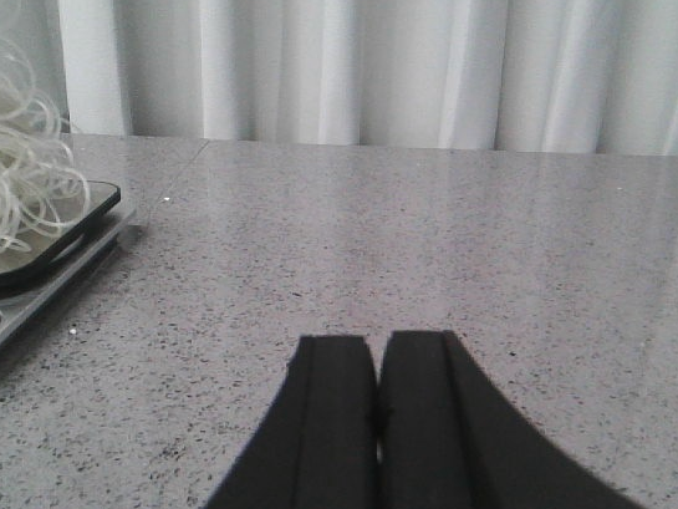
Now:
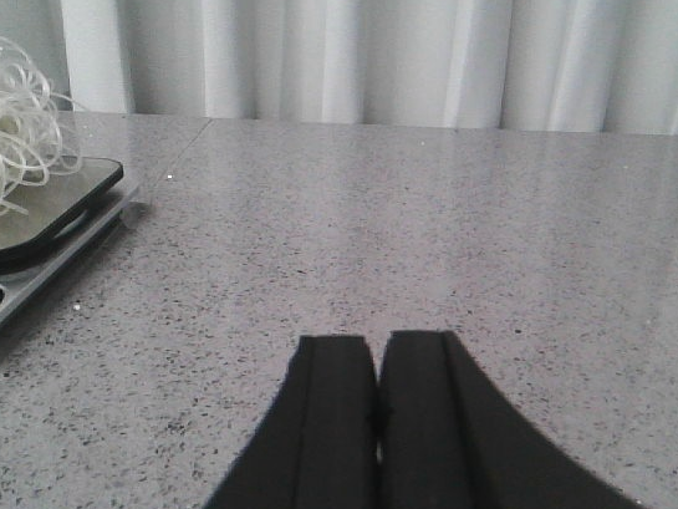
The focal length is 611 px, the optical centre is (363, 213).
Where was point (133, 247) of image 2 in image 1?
[130, 270]
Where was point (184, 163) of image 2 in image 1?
[181, 185]
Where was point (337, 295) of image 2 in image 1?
[333, 318]
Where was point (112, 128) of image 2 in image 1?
[110, 151]
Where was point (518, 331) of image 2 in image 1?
[512, 354]
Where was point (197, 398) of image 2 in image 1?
[192, 423]
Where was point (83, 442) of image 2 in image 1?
[78, 468]
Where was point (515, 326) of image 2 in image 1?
[510, 349]
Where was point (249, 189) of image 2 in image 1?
[246, 211]
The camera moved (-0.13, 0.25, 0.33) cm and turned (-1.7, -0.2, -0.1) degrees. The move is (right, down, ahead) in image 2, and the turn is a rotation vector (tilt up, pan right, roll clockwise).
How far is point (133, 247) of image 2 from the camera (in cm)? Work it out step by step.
Same point in image 1: (130, 270)
Lens distortion: small
With the camera's turn undone = (130, 270) rotated by (1.7, 0.2, 0.1) degrees = (133, 251)
Shift in y = 251 - 247 = 4 px, too small to triangulate
Estimated depth ≈ 38.1 cm
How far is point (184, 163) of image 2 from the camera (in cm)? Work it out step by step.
Same point in image 1: (181, 185)
Lens distortion: small
With the camera's turn undone = (181, 185) rotated by (1.7, 0.2, 0.1) degrees = (183, 167)
Shift in y = 167 - 163 = 4 px, too small to triangulate
Estimated depth ≈ 53.3 cm
